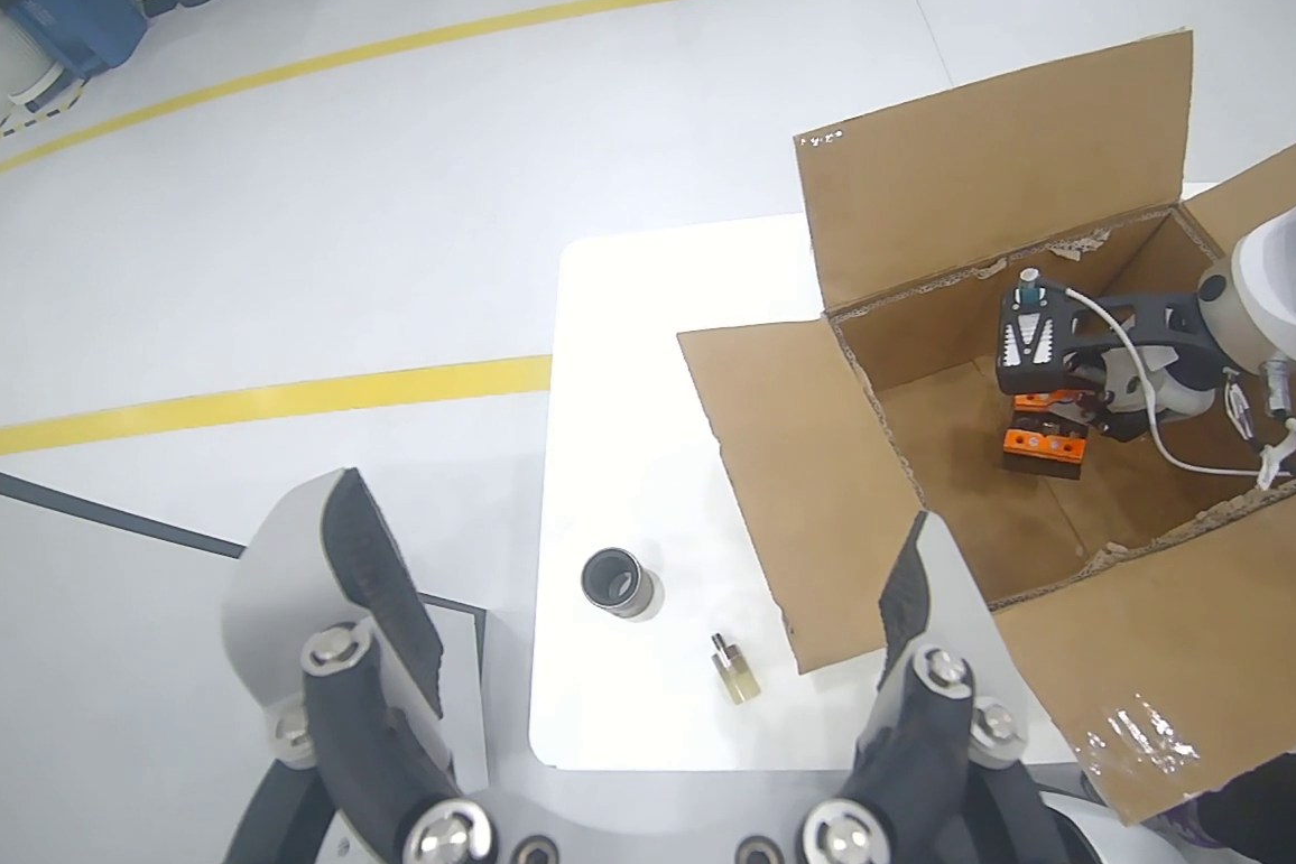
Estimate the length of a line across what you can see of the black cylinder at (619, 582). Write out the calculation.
True size ≈ 4.8 cm
Edge pixels: (598, 606), (638, 562)
Size in the image = √((638 − 598)² + (606 − 562)²) = 59 px
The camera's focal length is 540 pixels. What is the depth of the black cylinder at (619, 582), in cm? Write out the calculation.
Distance from the camera = focal length × true size ÷ size in the image = 540 × 4.8 ÷ 59 = 43.9 cm
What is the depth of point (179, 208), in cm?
170.3
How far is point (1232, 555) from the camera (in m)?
0.30
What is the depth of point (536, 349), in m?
1.35
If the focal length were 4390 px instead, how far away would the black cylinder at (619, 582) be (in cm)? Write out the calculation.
Distance from the camera = focal length × true size ÷ size in the image = 4390 × 4.8 ÷ 59 = 357.2 cm
